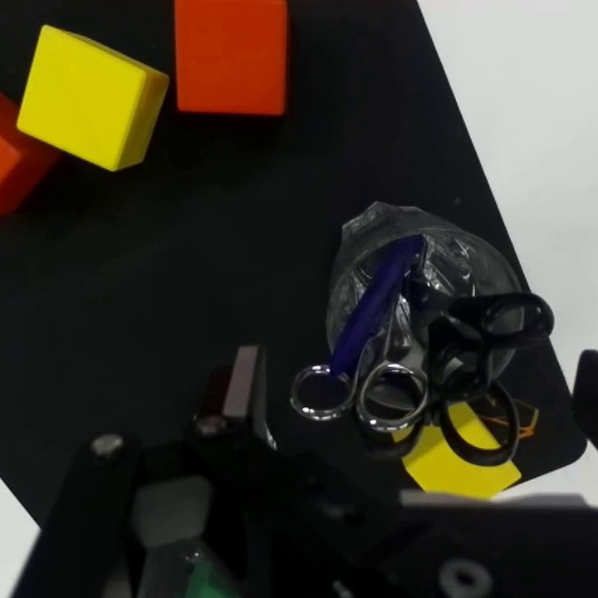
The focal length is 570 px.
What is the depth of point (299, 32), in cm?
30.1
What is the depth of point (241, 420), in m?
0.12
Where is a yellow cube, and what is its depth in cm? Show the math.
Position in the image: (95, 92)
Opposite edges: (68, 152), (111, 49)
Span in the image = sqrt((111 - 68)^2 + (152 - 49)^2) = 112 px
True span ≈ 5.1 cm
Distance from the camera = focal length * true span / span in the image = 570 * 5.1 / 112 = 26.0 cm
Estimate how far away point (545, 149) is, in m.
0.32
